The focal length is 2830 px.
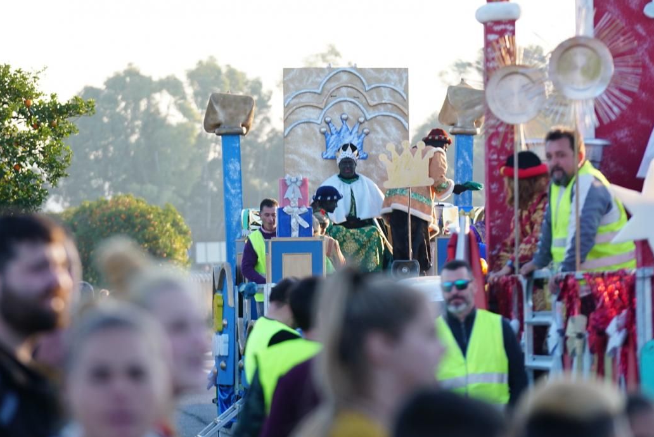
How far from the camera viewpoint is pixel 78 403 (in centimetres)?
593

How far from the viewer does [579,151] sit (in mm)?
17155

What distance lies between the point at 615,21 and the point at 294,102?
90.5ft

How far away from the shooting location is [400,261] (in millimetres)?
27532

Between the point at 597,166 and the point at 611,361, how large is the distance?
827 centimetres

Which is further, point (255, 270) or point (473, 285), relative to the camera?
point (255, 270)

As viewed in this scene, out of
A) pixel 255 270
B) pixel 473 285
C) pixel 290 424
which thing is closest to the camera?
pixel 290 424

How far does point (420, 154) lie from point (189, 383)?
65.7 feet

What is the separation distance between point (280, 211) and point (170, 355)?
65.9 ft

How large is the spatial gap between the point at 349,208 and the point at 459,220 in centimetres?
1422

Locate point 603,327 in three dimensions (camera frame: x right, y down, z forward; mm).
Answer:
(1507, 592, 15431)

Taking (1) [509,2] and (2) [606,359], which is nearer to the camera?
(2) [606,359]

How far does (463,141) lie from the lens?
133 feet

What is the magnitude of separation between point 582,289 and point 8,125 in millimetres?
20316

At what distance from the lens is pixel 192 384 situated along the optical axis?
6915mm

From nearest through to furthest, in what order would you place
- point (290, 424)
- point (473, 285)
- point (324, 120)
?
1. point (290, 424)
2. point (473, 285)
3. point (324, 120)

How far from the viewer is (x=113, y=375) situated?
5899mm

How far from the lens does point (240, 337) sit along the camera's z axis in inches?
1138

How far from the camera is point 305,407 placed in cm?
923

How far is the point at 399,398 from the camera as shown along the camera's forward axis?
643 centimetres

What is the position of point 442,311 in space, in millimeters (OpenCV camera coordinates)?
(676, 546, 16657)

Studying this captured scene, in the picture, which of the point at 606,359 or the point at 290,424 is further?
the point at 606,359

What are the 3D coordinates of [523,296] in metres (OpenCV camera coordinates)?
(1.23, 0.49, 17.74)
